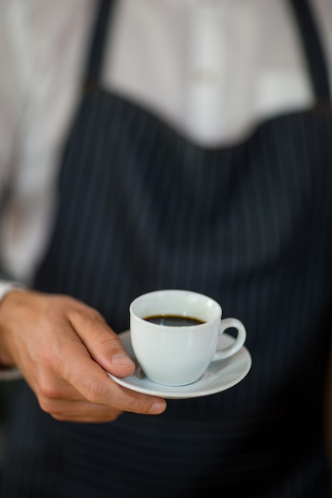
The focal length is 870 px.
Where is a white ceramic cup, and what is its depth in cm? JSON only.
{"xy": [179, 340], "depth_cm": 68.4}
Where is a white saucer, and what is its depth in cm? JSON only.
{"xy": [200, 387], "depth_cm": 69.7}
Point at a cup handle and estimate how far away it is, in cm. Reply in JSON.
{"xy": [236, 341], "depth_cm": 73.6}
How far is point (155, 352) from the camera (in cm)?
69.5
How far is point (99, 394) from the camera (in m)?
0.70
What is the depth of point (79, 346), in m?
0.74
